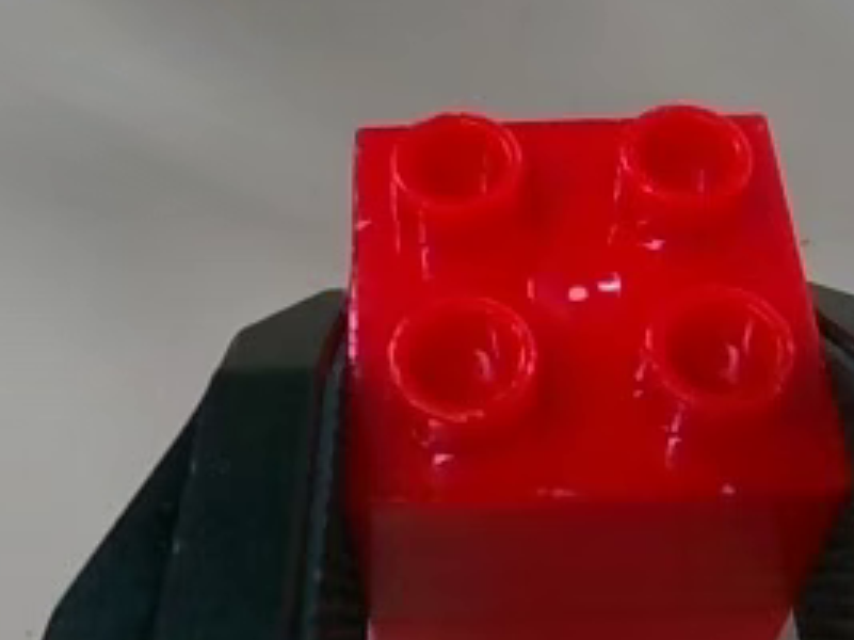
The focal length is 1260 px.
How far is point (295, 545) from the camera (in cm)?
6.4
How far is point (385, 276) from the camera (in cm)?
8.4
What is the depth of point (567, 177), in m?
0.088
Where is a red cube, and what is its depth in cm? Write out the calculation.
Position in the image: (599, 481)
Opposite edges: (345, 409), (828, 395)
Size in pixels = √((828 - 345)² + (409 - 395)²) = 483 px
Real size ≈ 3.0 cm
Distance = focal length × real size / size in pixels = 1260 × 3.0 / 483 = 7.8 cm
